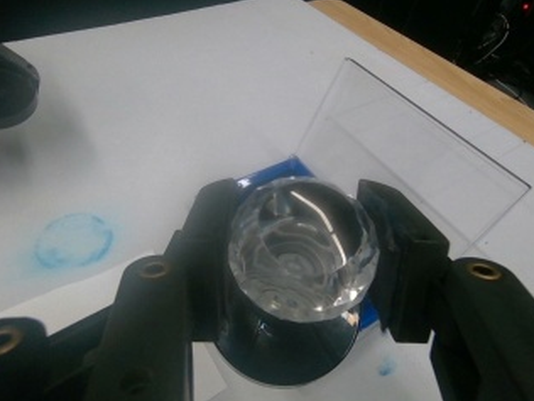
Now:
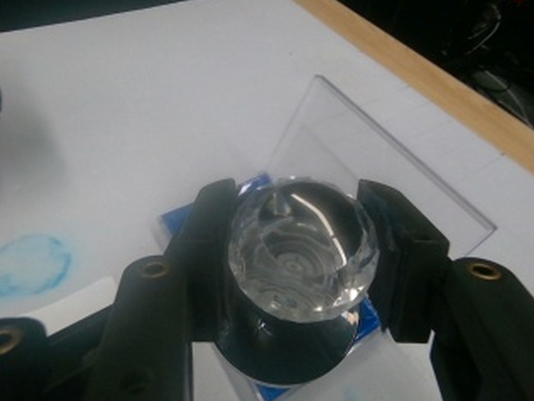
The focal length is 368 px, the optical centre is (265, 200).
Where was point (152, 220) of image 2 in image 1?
[189, 201]
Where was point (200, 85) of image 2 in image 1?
[226, 81]
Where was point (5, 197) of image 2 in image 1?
[49, 180]
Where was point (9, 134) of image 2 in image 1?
[50, 125]
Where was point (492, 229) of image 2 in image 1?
[527, 189]
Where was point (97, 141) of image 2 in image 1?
[132, 131]
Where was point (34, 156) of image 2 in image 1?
[74, 144]
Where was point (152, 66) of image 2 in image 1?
[181, 65]
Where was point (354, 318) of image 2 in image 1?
on the gripper
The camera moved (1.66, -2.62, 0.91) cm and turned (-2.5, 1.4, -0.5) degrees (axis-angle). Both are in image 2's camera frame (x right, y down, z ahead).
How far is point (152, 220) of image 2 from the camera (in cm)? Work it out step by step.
Same point in image 1: (189, 201)
Lens distortion: small
Corrected for the turn = (189, 201) rotated by (2.5, -1.4, 0.5) degrees = (180, 184)
Disparity in y = 184 - 220 = -36 px
Pixels from centre = 184 - 200 = -16 px
Depth = (focal length * move down - pixels from centre * move ahead) / disparity = (368 * (-2.62) - (-16) * 0.91) / (-36) = (-964.16 - (-14.56)) / (-36) = -949.6 / (-36) = 26.4 cm
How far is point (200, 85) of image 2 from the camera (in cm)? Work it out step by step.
Same point in image 1: (226, 81)
Lens distortion: small
Corrected for the turn = (226, 81) rotated by (2.5, -1.4, 0.5) degrees = (217, 62)
Disparity in y = 62 - 85 = -23 px
Pixels from centre = 62 - 200 = -138 px
Depth = (focal length * move down - pixels from centre * move ahead) / disparity = (368 * (-2.62) - (-138) * 0.91) / (-23) = (-964.16 - (-125.58)) / (-23) = -838.58 / (-23) = 36.5 cm
